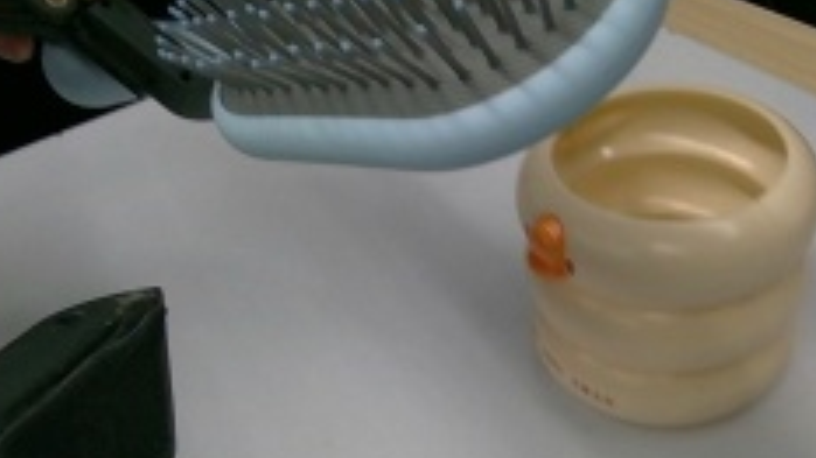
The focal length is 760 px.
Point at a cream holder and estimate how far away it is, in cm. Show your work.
Location: (674, 190)
Opposite edges: (670, 89), (670, 424)
Size in pixels = 424 - 89 = 335 px
Real size ~ 12.5 cm
Distance from the camera = focal length * real size / size in pixels = 760 * 12.5 / 335 = 28.4 cm
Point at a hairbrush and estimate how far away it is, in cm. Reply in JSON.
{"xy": [422, 15], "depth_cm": 14.0}
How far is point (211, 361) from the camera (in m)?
0.353
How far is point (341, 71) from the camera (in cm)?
14.9
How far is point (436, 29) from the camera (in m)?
0.137
